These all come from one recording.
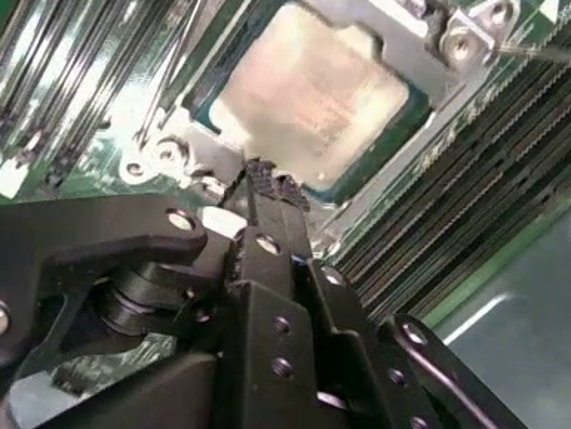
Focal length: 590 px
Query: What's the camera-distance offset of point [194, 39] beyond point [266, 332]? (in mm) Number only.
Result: 68
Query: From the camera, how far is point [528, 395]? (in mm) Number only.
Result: 172
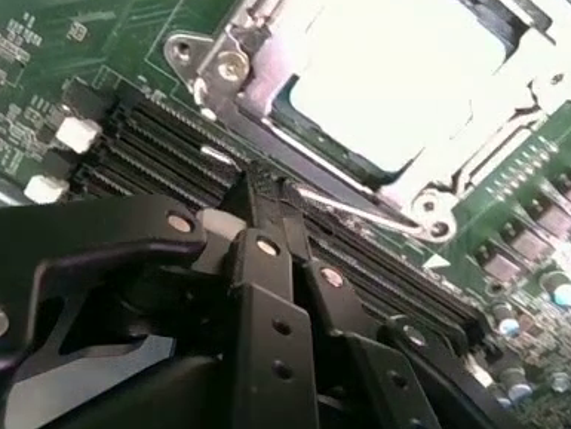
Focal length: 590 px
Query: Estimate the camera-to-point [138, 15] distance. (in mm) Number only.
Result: 150
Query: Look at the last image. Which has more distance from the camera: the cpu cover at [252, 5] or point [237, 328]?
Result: cpu cover at [252, 5]
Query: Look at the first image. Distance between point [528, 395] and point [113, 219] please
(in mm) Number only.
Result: 132
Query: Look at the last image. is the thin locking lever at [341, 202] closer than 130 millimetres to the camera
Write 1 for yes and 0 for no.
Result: 0
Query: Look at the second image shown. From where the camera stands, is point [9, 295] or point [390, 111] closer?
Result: point [9, 295]
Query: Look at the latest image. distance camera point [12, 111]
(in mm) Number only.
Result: 162
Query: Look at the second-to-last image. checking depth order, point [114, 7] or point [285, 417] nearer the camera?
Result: point [285, 417]
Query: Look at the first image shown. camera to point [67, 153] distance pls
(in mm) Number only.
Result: 169
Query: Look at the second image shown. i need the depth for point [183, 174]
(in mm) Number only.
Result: 172
